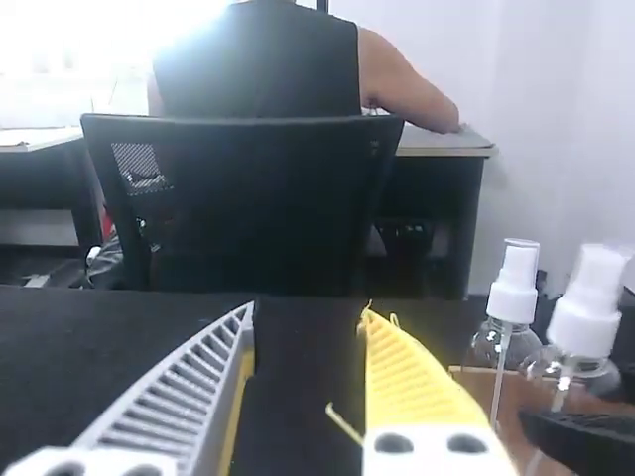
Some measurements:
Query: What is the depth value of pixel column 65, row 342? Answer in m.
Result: 0.395m
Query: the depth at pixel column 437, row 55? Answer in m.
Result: 1.645m
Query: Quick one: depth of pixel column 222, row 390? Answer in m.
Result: 0.094m
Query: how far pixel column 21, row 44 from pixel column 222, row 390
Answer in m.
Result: 2.116m
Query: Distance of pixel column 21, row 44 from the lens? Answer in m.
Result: 1.743m
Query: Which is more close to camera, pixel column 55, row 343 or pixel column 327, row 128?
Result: pixel column 55, row 343
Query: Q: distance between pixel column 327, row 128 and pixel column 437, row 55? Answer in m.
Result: 1.218m
